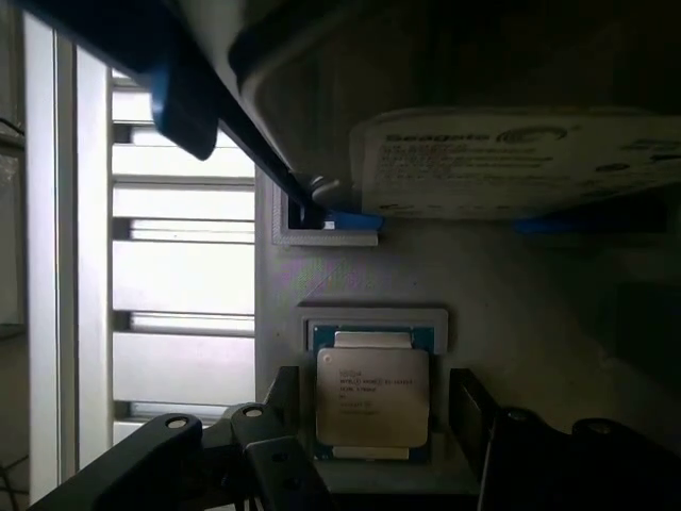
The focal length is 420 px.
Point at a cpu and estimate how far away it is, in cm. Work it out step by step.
Pixel: (374, 396)
Edges: (371, 458), (373, 331)
Size in the image = √((373 - 371)² + (458 - 331)²) = 127 px
Actual size ≈ 4.8 cm
Depth = focal length × actual size / size in the image = 420 × 4.8 / 127 = 15.9 cm
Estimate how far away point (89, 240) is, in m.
0.179
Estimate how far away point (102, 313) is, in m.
0.179
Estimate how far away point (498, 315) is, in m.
0.164
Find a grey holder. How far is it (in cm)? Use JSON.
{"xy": [374, 319], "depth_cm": 15.9}
